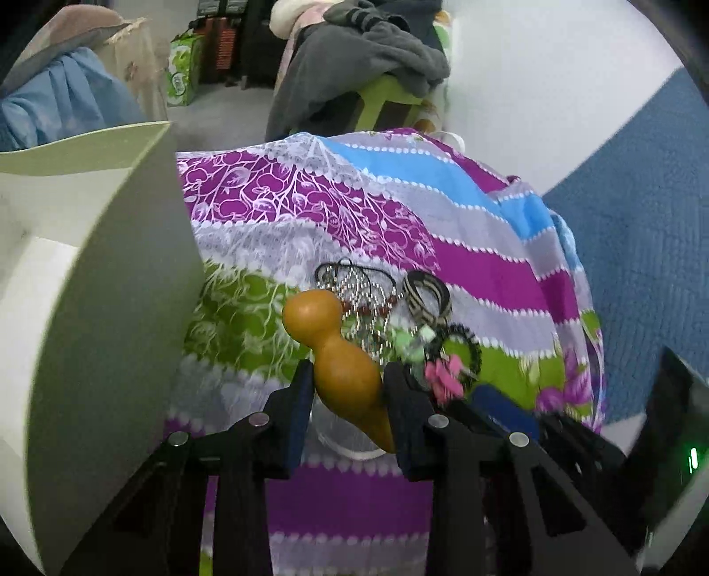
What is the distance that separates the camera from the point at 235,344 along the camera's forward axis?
138mm

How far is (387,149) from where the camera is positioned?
0.283 metres

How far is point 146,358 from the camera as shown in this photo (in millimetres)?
87

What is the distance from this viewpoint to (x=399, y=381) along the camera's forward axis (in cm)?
9.9

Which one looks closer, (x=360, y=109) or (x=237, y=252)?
(x=237, y=252)

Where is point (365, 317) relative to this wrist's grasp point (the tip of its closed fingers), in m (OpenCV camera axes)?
(0.012, -0.021, 0.053)

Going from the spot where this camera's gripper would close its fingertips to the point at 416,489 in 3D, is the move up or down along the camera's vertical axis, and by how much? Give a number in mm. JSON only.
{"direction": "down", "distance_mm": 87}

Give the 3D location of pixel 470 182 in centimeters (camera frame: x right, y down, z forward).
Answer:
(15.0, -14.1, 29.1)

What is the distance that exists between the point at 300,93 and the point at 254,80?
905 millimetres

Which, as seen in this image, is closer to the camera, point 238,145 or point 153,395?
point 153,395

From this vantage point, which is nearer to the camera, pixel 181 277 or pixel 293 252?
pixel 181 277

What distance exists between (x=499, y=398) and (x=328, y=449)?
111mm

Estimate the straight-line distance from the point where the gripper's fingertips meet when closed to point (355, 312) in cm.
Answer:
5.7

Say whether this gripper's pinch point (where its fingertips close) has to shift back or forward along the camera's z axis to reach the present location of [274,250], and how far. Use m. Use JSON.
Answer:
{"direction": "forward", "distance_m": 0.042}

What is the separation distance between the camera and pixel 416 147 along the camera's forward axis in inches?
11.33

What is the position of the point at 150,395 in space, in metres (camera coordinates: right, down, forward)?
(-0.088, 0.044, 0.092)

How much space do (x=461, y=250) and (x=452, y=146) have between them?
0.331m

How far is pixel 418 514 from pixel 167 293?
188 mm

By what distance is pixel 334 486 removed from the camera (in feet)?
0.414

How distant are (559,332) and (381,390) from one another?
26.4 cm

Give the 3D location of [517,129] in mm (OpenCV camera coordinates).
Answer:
(353, -351, 409)

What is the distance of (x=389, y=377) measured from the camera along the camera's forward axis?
10.3cm

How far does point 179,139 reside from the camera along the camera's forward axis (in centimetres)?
77.6

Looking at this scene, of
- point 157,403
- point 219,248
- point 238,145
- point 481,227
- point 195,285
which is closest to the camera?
point 157,403

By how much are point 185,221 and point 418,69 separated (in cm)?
57.7

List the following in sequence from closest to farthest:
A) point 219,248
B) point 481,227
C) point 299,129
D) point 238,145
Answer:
point 219,248 → point 481,227 → point 299,129 → point 238,145

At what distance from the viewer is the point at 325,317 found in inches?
4.35
